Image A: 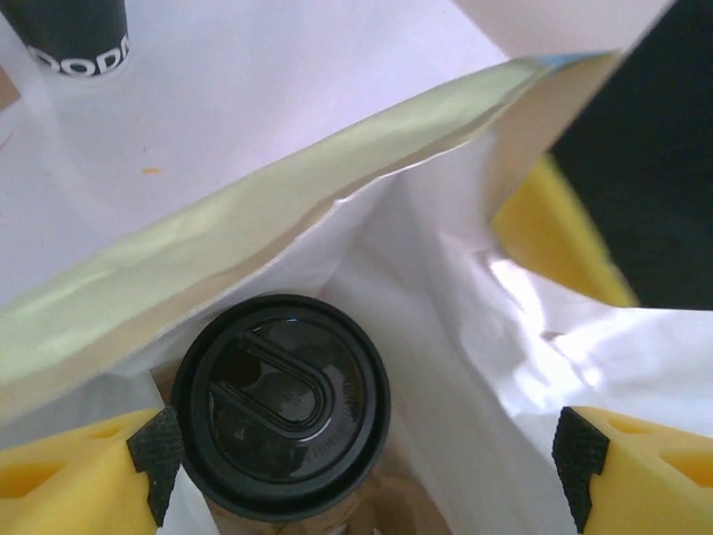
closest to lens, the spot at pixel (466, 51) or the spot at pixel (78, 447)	the spot at pixel (78, 447)
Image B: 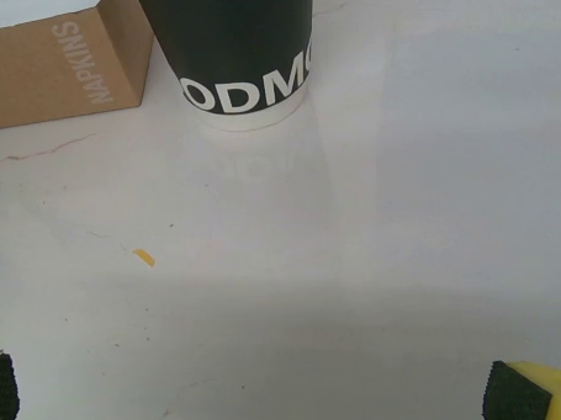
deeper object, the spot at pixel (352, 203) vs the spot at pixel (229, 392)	the spot at pixel (352, 203)
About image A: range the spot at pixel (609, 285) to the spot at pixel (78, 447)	10 cm
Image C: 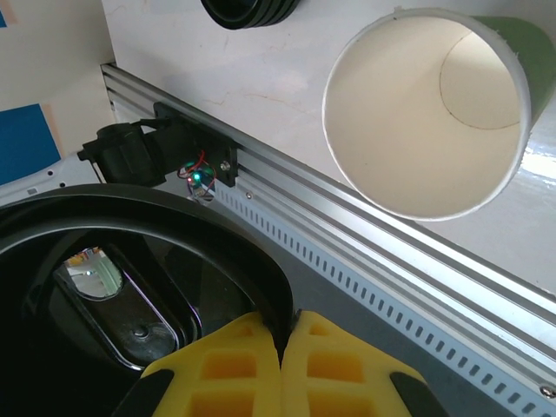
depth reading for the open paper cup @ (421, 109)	21 cm
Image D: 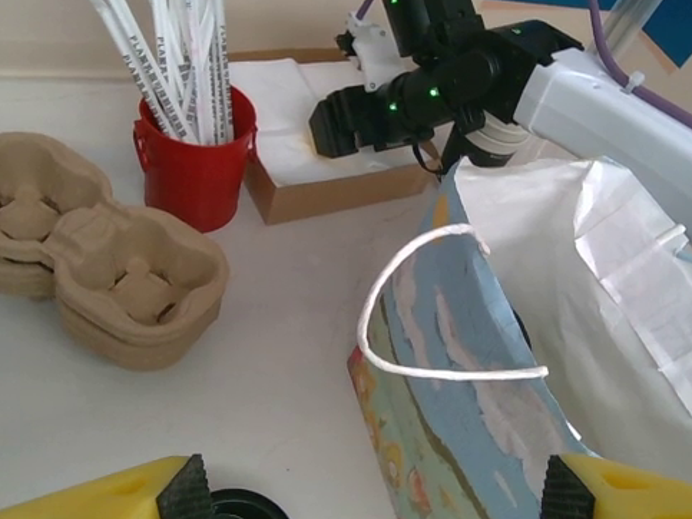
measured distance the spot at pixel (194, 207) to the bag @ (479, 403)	34 cm
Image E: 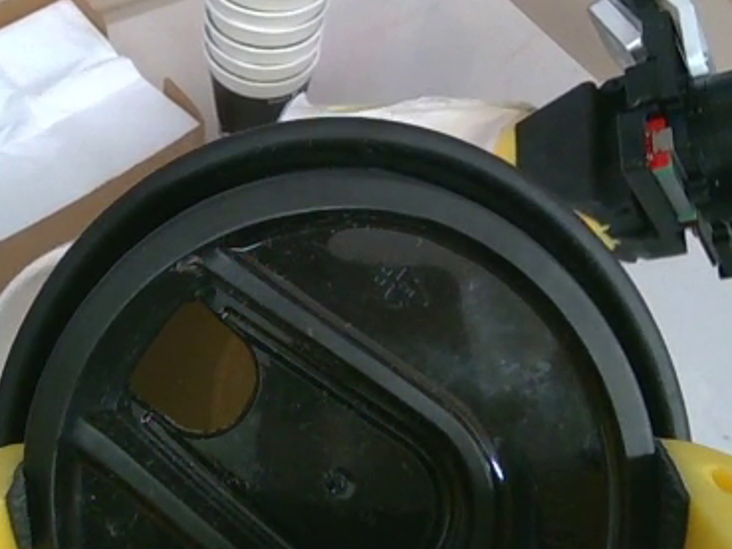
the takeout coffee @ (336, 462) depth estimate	9 cm
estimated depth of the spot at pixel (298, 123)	9 cm
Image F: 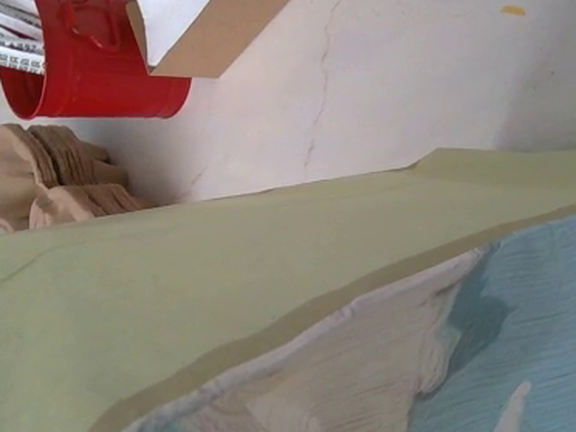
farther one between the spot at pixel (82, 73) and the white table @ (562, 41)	the spot at pixel (82, 73)
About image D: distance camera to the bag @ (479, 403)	29 cm
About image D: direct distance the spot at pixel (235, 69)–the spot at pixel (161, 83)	19 cm
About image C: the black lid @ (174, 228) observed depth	7 cm
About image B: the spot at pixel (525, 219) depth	18 cm
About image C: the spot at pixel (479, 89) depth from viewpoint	21 cm
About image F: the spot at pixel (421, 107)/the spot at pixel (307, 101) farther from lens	the spot at pixel (307, 101)
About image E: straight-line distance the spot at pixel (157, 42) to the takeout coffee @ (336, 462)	67 cm
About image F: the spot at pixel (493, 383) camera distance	14 cm
